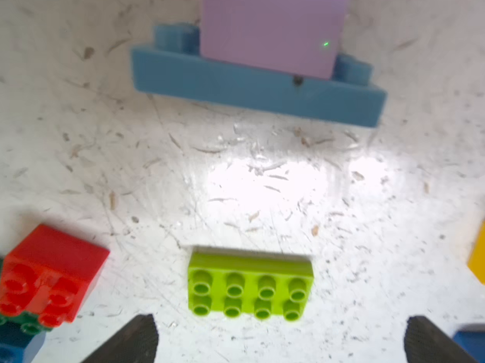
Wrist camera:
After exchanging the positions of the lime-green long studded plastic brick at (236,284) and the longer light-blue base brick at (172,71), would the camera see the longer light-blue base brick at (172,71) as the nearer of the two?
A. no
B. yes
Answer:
A.
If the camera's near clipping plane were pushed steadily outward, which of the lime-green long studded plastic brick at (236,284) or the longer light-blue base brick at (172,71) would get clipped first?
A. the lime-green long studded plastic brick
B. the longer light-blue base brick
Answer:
B.
